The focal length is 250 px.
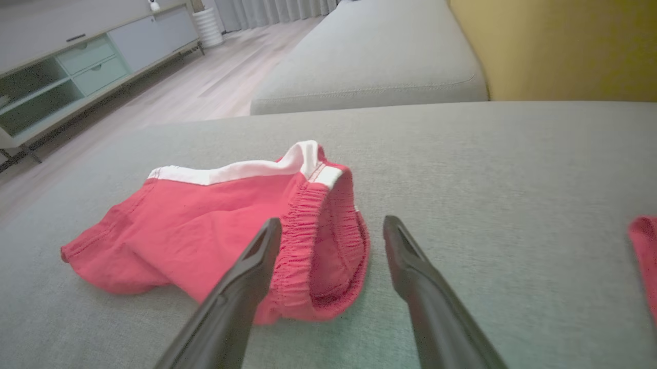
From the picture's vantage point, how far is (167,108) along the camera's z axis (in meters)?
1.724

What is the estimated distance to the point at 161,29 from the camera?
88.98 inches

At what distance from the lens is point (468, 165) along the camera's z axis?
249 mm

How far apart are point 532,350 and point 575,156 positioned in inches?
7.95

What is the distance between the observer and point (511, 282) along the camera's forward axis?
0.169 meters

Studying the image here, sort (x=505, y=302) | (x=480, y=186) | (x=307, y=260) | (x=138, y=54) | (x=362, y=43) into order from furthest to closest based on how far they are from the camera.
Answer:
(x=138, y=54) > (x=362, y=43) > (x=480, y=186) > (x=505, y=302) > (x=307, y=260)

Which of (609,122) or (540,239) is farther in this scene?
(609,122)

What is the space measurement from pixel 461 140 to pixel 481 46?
48.3cm

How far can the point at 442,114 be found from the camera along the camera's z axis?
338mm

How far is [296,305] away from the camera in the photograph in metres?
0.133

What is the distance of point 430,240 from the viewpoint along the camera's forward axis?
0.200 meters

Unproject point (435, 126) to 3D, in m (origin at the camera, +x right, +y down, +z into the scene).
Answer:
(0.131, -0.097, 0.311)

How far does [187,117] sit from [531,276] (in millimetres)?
1801

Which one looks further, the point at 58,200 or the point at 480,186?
the point at 58,200

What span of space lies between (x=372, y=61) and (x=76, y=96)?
228.6cm

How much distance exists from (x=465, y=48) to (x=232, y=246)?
70.3 cm

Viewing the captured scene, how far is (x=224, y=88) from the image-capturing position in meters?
1.805

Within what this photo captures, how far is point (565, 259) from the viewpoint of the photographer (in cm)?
17.1

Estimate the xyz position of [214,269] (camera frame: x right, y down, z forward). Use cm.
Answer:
(-8.7, 4.9, 19.2)

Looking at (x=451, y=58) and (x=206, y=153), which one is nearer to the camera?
(x=206, y=153)

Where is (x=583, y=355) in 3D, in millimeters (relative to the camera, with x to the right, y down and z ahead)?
(146, 87, 136)

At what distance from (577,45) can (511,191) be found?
13.40 inches

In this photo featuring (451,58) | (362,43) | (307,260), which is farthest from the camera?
(362,43)
